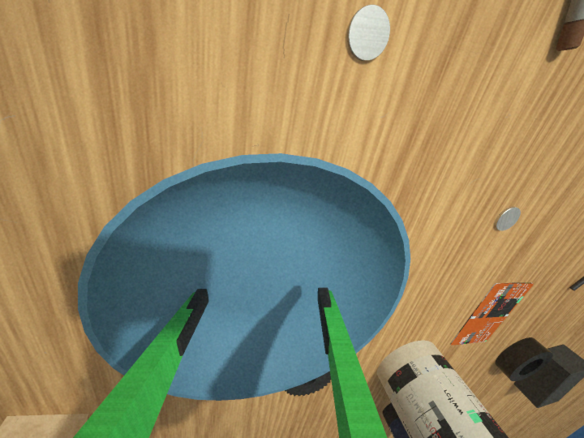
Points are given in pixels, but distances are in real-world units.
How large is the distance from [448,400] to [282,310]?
0.515 ft

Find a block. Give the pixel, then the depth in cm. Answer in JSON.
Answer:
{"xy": [553, 377], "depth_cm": 31.3}

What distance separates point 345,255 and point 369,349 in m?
0.131

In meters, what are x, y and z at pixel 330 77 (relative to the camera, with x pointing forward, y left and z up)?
(0.107, -0.017, 0.063)

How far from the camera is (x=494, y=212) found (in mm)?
174

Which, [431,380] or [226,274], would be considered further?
[431,380]

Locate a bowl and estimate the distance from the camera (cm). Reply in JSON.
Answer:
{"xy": [246, 270], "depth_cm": 14.2}

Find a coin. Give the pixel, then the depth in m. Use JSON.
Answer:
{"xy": [368, 32], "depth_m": 0.101}

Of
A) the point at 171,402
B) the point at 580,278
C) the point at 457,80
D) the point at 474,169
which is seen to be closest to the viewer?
the point at 457,80

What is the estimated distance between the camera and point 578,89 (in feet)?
0.461

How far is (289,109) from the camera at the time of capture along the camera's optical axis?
0.360 feet

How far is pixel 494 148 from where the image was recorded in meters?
0.147

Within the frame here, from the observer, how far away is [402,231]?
116mm

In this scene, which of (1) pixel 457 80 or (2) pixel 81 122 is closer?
(2) pixel 81 122

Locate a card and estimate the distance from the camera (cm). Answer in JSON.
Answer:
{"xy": [491, 312], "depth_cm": 24.2}

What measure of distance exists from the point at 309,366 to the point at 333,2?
197mm

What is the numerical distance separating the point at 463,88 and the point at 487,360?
0.338 m

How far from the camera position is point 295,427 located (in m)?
0.265

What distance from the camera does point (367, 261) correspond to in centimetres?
14.4

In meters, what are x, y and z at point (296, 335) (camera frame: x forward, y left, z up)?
(0.168, -0.003, -0.082)

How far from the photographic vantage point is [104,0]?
81 mm
